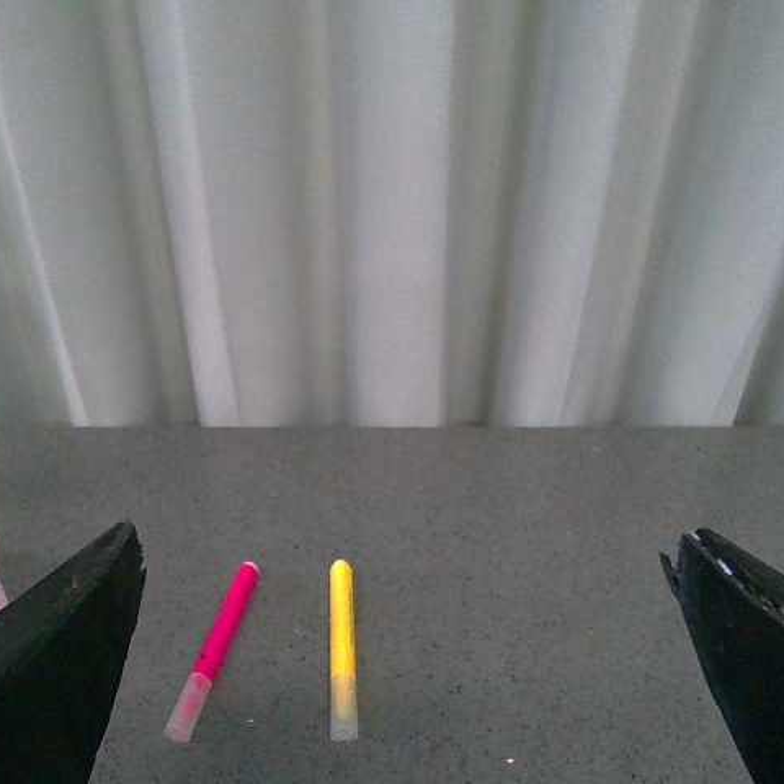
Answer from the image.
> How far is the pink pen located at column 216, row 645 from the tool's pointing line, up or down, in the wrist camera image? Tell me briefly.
Approximately 26.5cm down.
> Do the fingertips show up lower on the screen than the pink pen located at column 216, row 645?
No.
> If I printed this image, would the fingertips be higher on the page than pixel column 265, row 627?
Yes.
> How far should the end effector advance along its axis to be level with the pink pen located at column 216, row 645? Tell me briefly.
Estimated 19.6cm.
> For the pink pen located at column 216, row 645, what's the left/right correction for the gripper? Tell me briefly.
I'd say 8.9cm left.
